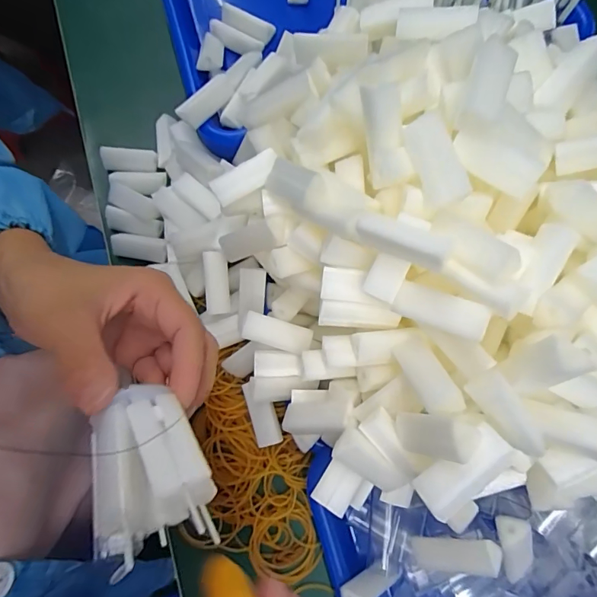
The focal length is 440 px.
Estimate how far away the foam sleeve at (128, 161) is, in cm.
37.7
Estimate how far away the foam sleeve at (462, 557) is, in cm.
24.3
